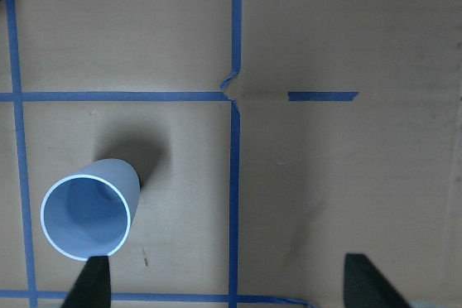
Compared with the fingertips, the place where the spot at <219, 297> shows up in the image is lower.
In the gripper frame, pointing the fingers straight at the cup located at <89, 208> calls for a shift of 12.9 cm left and 6.1 cm down.
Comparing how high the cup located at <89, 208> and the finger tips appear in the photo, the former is higher.
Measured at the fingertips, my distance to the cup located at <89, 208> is 28.1 cm.
